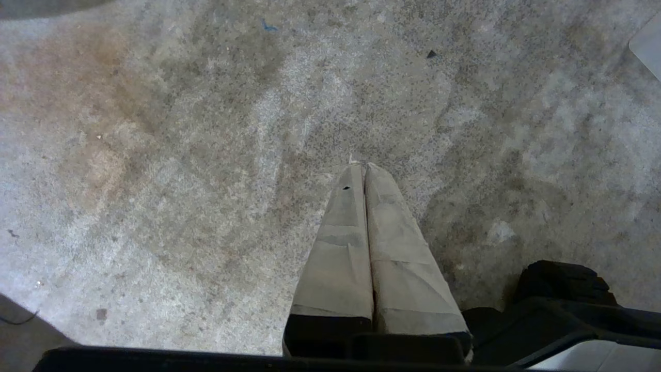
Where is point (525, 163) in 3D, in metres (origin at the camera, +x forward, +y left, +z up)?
(0.502, -0.296, 0.043)

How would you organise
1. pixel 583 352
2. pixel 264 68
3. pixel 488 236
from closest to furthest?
pixel 583 352
pixel 264 68
pixel 488 236

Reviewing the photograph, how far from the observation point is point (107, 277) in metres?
0.54

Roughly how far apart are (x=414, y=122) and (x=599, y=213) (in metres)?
0.32

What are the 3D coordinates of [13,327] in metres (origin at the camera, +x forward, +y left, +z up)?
(0.561, 0.537, -0.230)

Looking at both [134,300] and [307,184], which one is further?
[134,300]

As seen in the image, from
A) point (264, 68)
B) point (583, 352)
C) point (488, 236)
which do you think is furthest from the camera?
point (488, 236)

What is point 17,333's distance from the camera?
0.56 metres

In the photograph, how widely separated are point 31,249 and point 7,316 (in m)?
0.13

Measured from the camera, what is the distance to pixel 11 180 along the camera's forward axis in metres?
0.52

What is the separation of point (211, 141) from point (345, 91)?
0.21m

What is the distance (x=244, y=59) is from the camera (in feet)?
1.59

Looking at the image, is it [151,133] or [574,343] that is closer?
[574,343]

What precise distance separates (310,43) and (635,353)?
1.633 feet

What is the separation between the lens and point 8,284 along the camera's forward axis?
21.59 inches

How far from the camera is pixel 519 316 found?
0.35 m

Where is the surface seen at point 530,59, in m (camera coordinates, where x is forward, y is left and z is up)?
(0.477, -0.290, 0.192)

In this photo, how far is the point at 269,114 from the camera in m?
0.50

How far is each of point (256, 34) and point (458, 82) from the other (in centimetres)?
30.2

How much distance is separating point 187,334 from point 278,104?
16.08 inches

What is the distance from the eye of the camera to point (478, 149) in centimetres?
50.0

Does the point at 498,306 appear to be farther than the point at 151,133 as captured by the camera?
Yes

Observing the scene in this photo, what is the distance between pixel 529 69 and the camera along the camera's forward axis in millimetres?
480
